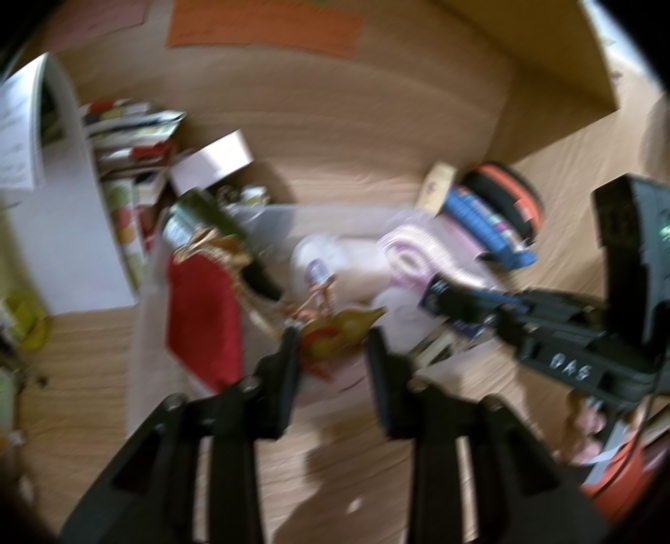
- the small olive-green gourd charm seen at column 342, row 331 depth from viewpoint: 107 mm.
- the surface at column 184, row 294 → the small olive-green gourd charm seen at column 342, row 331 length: 71 mm.
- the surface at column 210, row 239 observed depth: 109 mm.
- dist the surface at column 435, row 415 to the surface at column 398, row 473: 122 mm.
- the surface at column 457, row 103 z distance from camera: 306 mm.
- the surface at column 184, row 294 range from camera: 98 mm.
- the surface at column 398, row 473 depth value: 132 mm.
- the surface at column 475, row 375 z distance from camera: 204 mm.
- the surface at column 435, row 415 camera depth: 60 mm.
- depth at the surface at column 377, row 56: 227 mm.
